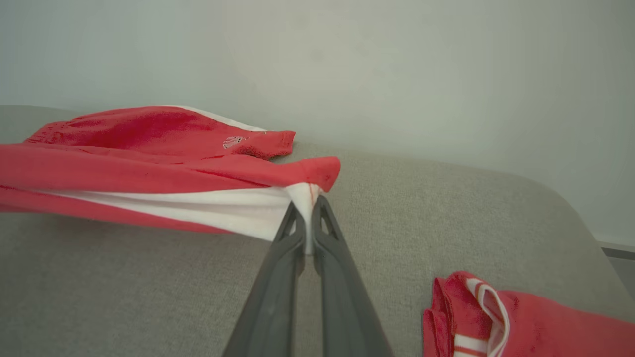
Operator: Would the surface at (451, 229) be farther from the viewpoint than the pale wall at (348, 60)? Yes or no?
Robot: no
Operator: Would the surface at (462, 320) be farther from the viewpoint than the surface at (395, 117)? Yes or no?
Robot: no
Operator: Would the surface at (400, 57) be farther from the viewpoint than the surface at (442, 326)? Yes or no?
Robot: yes
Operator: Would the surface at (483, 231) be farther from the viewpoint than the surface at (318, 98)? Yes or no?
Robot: no
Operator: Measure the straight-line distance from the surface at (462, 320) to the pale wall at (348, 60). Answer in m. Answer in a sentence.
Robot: Going straight from the surface at (462, 320) to the pale wall at (348, 60) covers 0.399 meters.
